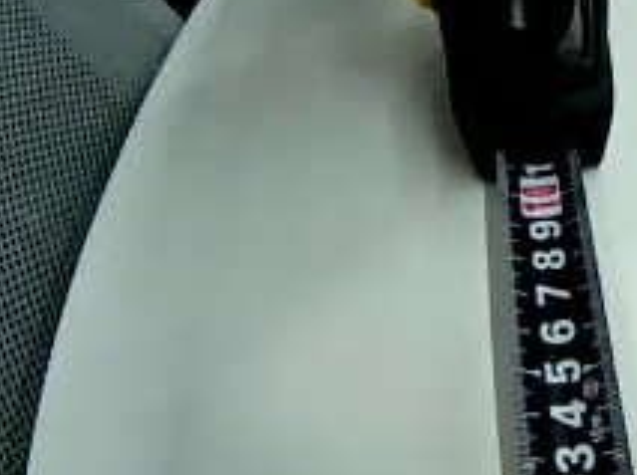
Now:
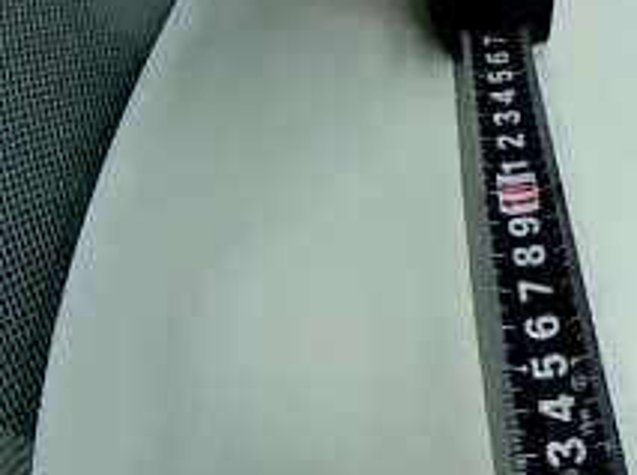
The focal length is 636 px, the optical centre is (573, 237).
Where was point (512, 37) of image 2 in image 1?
[559, 163]
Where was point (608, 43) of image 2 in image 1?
out of view
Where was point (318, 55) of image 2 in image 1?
[320, 148]
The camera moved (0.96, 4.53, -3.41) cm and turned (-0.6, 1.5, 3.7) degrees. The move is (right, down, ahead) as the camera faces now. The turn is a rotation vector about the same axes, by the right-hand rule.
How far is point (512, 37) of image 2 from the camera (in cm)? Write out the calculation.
Same point in image 1: (559, 163)
Lens distortion: too large to triangulate
Estimated depth ≈ 20.6 cm
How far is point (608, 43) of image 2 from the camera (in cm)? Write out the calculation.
Same point in image 1: out of view, so can't triangulate
Estimated depth ≈ 21.8 cm
